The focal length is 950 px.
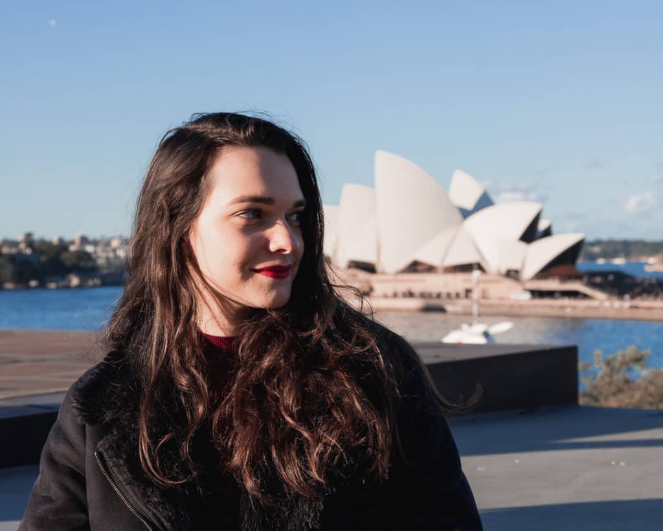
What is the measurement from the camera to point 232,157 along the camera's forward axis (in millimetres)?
1227

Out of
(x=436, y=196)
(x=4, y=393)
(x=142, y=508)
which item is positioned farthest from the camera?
(x=436, y=196)

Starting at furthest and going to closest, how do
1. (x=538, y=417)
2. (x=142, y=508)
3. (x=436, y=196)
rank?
1. (x=436, y=196)
2. (x=538, y=417)
3. (x=142, y=508)

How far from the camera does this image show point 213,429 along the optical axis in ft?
3.89

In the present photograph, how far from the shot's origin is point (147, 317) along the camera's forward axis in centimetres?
131

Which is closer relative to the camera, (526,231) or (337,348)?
(337,348)

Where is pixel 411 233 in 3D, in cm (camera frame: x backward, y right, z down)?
(-4688, 395, -157)

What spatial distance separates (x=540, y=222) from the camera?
52.5 meters

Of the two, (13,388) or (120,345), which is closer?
(120,345)

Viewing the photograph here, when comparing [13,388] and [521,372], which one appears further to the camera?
[521,372]

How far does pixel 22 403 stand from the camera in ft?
11.7

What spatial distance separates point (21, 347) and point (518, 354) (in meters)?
3.15

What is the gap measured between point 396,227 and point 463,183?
651cm

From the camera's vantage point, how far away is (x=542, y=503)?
297cm

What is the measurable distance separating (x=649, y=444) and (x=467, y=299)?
4789 cm

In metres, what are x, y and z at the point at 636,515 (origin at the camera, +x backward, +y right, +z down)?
(-2.81, 0.91, 0.74)

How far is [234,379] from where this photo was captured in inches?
48.7

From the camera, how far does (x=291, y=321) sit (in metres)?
1.27

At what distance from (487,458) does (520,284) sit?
4804 centimetres

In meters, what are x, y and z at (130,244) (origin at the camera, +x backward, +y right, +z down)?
(-1.38, -0.29, -0.03)

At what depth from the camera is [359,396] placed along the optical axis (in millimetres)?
1187

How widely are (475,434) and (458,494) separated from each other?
324 cm

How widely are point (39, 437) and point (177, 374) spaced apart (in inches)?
93.8
